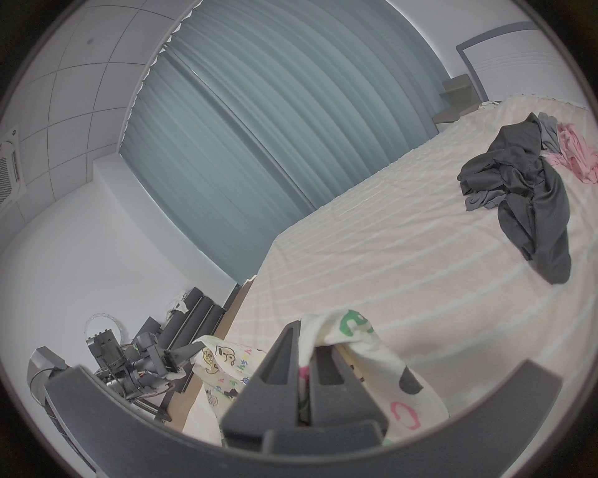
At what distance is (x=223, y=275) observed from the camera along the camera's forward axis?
226.7 cm

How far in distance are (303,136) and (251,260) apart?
1574 mm

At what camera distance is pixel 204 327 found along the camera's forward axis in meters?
1.67

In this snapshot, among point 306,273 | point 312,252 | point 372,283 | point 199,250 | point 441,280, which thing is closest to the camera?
point 441,280

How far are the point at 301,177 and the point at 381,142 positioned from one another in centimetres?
71.2

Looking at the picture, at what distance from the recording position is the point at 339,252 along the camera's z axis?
1.877 ft

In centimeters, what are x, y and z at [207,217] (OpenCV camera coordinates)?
(-109.5, -26.4, 177.4)

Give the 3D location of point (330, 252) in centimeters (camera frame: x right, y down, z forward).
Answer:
(12.3, 5.3, 61.7)

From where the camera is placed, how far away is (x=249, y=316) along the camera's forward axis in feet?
2.14

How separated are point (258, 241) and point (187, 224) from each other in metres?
1.05

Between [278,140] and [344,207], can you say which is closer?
[344,207]

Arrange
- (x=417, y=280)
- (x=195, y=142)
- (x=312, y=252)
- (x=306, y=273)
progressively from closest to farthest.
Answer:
(x=417, y=280)
(x=306, y=273)
(x=312, y=252)
(x=195, y=142)

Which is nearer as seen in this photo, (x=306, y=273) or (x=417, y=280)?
(x=417, y=280)

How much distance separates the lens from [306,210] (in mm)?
1492

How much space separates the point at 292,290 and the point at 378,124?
51.35 inches

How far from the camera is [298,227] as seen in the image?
1.12 metres

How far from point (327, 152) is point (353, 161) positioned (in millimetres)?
223

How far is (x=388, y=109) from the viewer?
2.973 ft

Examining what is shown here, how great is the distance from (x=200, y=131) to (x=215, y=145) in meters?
0.23

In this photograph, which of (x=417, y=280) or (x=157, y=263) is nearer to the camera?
(x=417, y=280)

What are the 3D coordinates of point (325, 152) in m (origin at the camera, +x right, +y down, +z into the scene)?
(0.219, -0.692, 1.182)

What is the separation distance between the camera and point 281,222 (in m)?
1.62

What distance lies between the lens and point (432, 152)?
584mm
